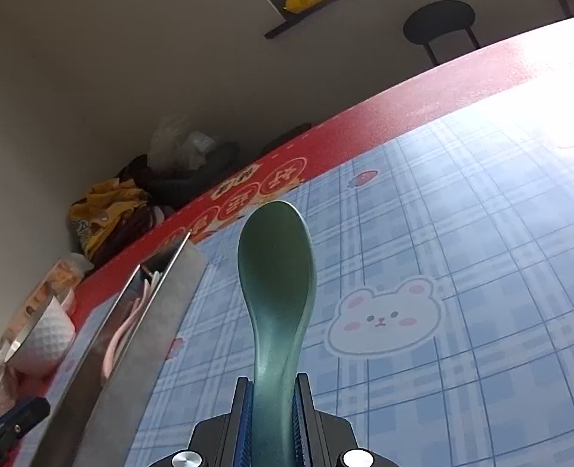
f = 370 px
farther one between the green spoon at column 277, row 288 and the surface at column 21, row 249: the surface at column 21, row 249
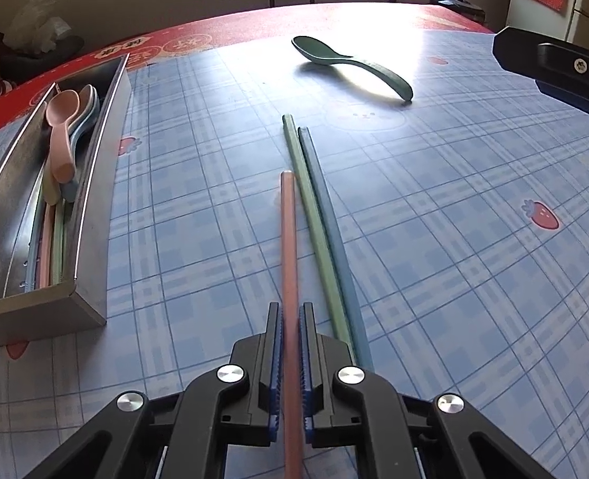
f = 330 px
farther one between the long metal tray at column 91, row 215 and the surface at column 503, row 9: the surface at column 503, row 9
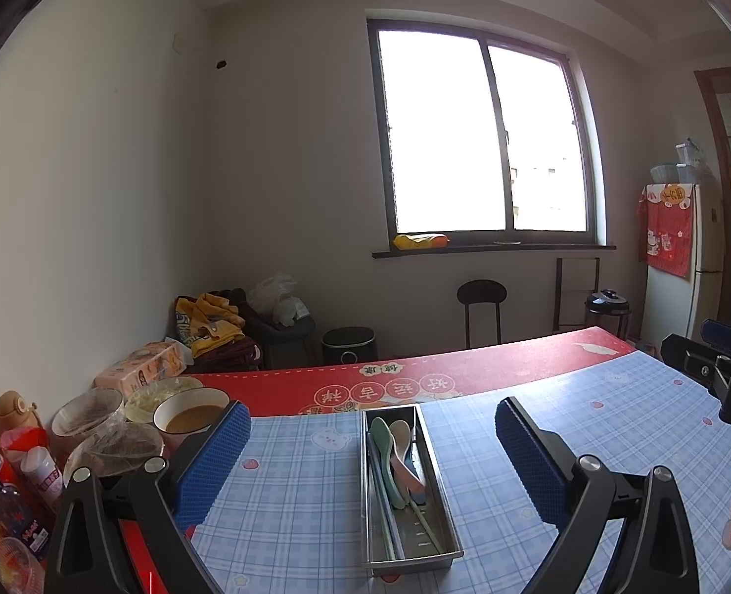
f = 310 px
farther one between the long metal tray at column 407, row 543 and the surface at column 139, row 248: the surface at column 139, row 248
